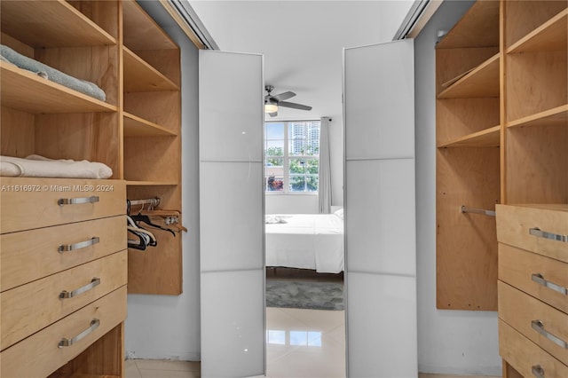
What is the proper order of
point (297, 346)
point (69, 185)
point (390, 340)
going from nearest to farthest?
point (69, 185) < point (390, 340) < point (297, 346)

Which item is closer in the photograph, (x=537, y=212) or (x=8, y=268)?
(x=8, y=268)

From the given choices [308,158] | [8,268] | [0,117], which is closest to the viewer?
[8,268]

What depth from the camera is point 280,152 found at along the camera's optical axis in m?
6.93

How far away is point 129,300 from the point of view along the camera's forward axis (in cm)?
231

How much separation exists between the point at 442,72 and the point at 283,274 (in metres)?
3.01

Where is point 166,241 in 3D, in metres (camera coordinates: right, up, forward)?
(-0.85, -0.38, 2.24)

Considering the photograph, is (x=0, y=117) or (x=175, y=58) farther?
(x=175, y=58)

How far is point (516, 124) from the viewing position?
1287mm

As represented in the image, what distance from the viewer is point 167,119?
223cm

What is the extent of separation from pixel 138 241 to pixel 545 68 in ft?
7.13

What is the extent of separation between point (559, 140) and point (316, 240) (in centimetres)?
267

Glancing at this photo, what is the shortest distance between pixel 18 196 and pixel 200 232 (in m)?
1.33

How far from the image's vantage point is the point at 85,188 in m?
1.14

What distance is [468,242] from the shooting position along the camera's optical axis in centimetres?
210

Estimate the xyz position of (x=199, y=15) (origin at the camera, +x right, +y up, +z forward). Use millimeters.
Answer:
(-489, 1002, 1780)

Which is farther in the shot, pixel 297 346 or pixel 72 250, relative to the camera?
pixel 297 346

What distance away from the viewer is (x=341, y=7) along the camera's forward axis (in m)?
2.46

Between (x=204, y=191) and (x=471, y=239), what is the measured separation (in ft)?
6.08

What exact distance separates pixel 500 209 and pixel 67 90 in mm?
1767

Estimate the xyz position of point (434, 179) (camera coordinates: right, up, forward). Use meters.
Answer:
(1.04, 0.06, 2.13)

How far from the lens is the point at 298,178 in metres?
6.90

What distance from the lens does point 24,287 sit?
2.93ft
